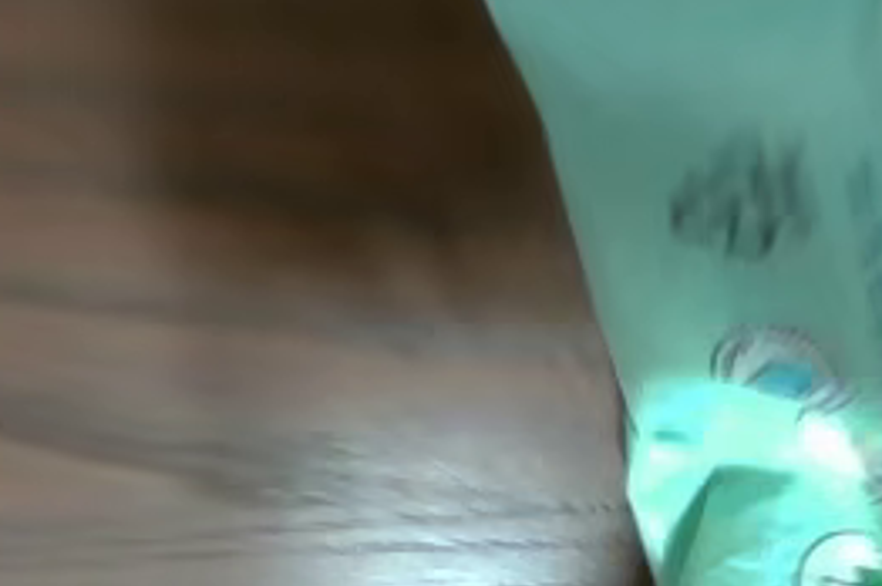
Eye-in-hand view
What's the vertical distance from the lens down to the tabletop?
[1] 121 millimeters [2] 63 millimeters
[1] 121 millimeters
